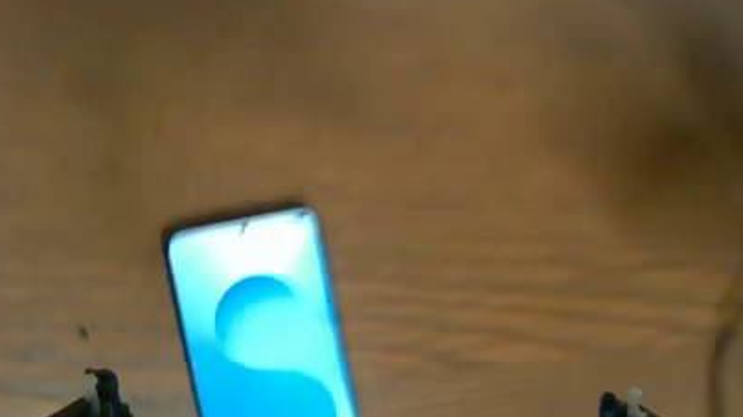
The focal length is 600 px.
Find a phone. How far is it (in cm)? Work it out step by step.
Pixel: (245, 261)
Edges: (195, 394), (346, 363)
Span in the image = √((346 − 195)² + (394 − 363)²) = 154 px
Physical span ≈ 7.4 cm
Depth = focal length × physical span ÷ span in the image = 600 × 7.4 ÷ 154 = 28.8 cm
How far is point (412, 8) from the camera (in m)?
0.341
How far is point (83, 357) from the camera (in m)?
0.265
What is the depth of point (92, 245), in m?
0.269
